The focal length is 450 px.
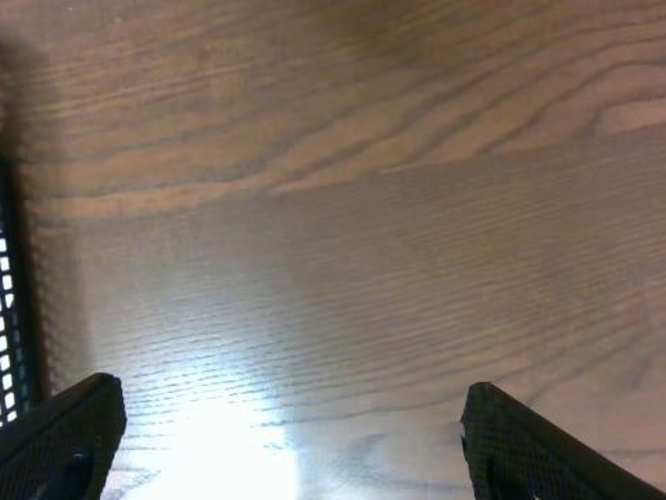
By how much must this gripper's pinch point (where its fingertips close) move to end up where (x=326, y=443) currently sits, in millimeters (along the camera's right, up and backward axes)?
(4, -104, -228)

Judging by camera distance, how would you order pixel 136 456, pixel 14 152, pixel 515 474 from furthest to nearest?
1. pixel 136 456
2. pixel 14 152
3. pixel 515 474

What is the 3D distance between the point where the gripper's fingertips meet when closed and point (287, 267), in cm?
21.8

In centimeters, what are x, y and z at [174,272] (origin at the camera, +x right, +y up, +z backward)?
(-11.1, -1.6, -30.4)

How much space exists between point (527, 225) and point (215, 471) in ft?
0.917

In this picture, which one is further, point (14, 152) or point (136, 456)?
point (136, 456)

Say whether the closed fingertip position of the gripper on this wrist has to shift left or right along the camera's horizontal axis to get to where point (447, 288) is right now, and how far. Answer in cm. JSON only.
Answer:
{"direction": "right", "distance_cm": 8.7}

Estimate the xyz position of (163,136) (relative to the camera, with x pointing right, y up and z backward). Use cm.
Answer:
(-11.6, 7.7, -29.6)

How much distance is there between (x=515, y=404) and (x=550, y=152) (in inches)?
10.86

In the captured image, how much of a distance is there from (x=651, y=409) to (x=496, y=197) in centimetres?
18.6

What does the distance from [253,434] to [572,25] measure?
0.352 meters

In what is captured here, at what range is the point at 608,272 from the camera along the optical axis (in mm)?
326

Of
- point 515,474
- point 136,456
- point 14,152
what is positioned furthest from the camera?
point 136,456

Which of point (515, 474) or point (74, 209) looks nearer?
point (515, 474)

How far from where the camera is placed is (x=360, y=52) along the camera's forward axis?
30.2 centimetres

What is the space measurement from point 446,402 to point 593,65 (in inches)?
9.75

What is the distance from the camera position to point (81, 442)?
0.247ft

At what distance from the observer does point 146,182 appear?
29.8 centimetres

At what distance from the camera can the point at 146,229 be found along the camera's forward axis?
11.83 inches

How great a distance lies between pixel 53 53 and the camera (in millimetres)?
286

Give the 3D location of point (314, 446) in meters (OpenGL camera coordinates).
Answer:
(-0.014, -0.140, -0.322)

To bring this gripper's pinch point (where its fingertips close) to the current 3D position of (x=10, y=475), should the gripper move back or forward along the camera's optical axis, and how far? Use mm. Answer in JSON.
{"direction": "back", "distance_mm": 38}

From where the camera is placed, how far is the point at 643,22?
314 mm

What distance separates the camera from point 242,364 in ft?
1.027

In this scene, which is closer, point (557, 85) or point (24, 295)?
point (24, 295)

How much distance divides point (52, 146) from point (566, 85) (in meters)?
0.351

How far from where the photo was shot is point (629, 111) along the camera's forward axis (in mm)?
318
